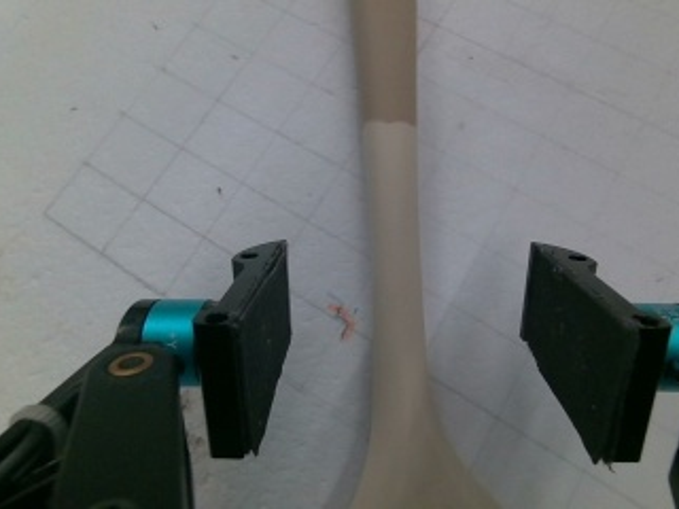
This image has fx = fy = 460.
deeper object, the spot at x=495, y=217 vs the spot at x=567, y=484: the spot at x=495, y=217
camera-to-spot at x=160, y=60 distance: 152 millimeters
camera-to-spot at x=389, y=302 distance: 121 millimeters
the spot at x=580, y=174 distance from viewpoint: 127 millimeters
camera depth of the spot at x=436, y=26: 146 millimeters
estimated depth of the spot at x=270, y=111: 143 millimeters
